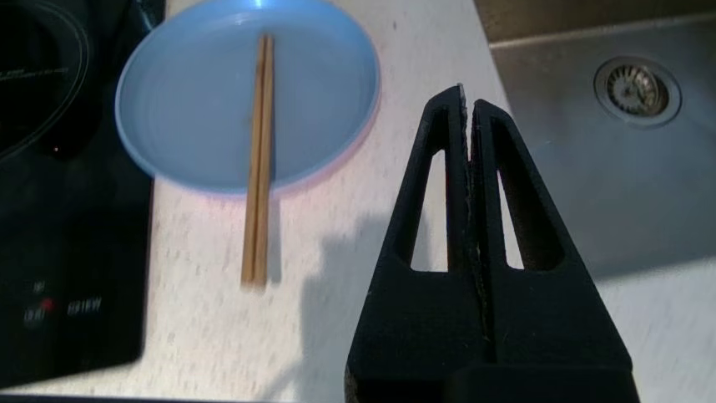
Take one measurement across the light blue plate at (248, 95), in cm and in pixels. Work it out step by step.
Real size ≈ 20.8 cm
Endpoints: (119, 135), (376, 56)
Size in pixels = √((376 - 119)² + (135 - 56)²) = 269 px
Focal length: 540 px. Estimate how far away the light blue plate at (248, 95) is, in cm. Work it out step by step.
Distance = focal length × real size / size in pixels = 540 × 20.8 / 269 = 41.8 cm
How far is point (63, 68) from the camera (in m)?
0.48
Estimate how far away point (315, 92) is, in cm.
45.0
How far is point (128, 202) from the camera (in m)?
0.41
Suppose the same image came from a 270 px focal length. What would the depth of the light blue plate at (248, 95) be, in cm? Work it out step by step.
Distance = focal length × real size / size in pixels = 270 × 20.8 / 269 = 20.9 cm
